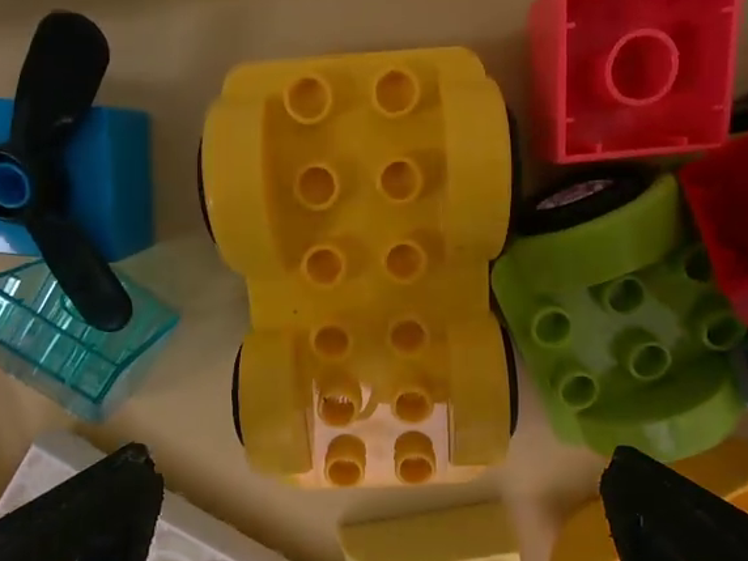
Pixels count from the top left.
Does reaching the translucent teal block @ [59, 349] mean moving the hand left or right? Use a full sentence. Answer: The translucent teal block @ [59, 349] lies to the gripper's left.
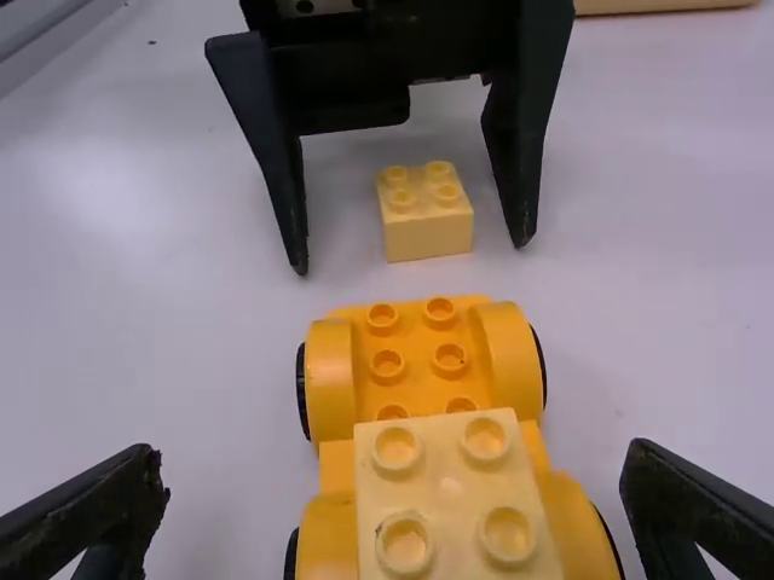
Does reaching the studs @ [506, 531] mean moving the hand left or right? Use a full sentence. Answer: The studs @ [506, 531] lies to the gripper's right.
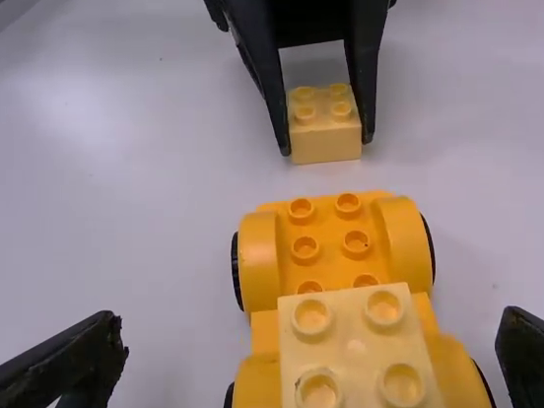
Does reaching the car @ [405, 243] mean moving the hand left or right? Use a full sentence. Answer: The car @ [405, 243] lies to the gripper's right.
